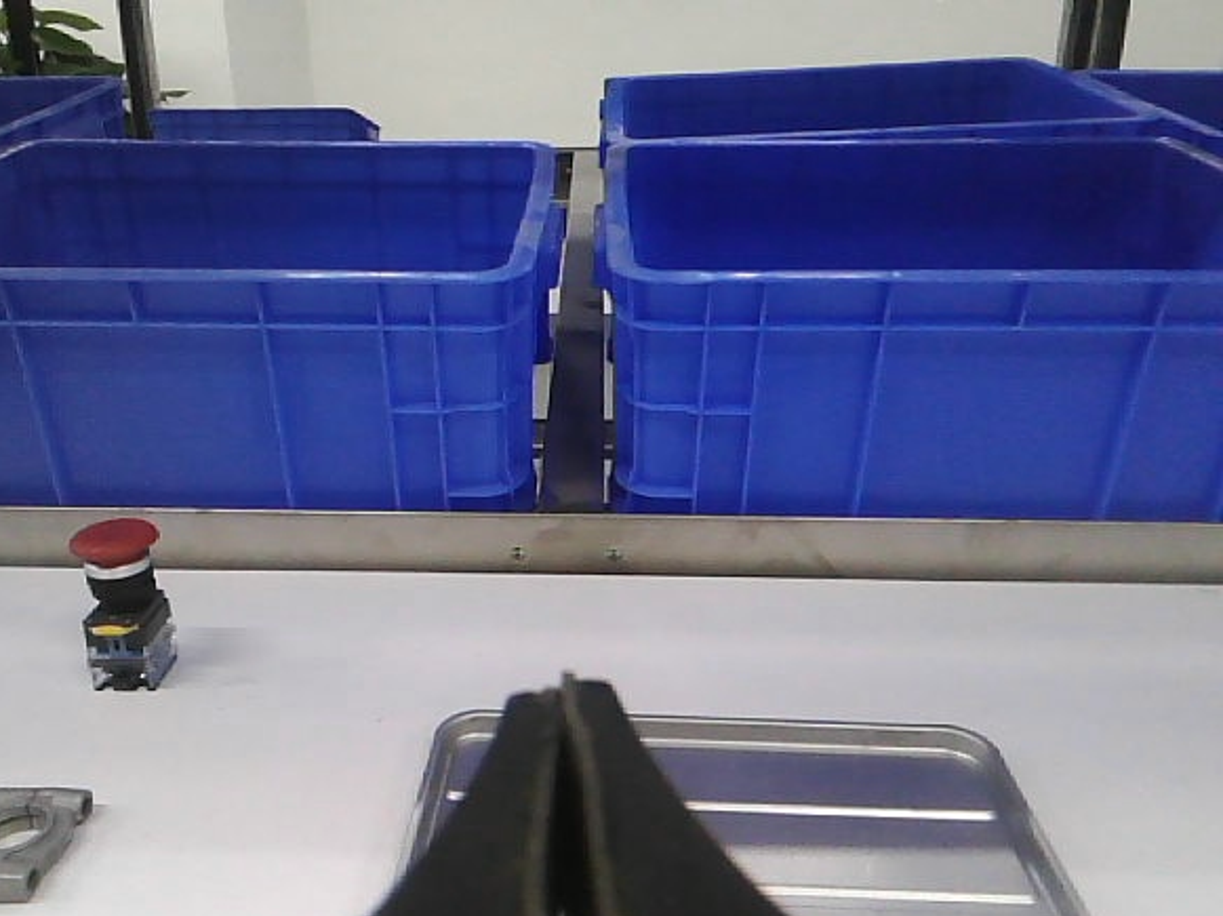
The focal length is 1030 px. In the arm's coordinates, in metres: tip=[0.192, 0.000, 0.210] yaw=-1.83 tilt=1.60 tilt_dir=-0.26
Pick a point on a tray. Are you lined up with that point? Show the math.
Tray: pixel (893, 837)
Spot straight below the gripper: below the image
Error right in the image ≈ 0.127 m
Error up in the image ≈ 0.231 m
Image right, in the arm's axes = (cos(yaw), sin(yaw)) = (cos(-1.83), sin(-1.83)) = (-0.256, -0.967)
Image up, in the arm's axes = (-sin(yaw), cos(yaw)) = (0.967, -0.256)
Move = error right × image right + error up × image up = 0.127 × (-0.256, -0.967) + 0.231 × (0.967, -0.256) = (0.191, -0.182) m
Target = tip + move = (0.192, 0.000) + (0.191, -0.182) = (0.383, -0.182) m
Distance to move = √(0.191² + (-0.182)²) = 0.264 m
Lined up (within 0.02 m)? 0.264 ≥ 0.02, so no
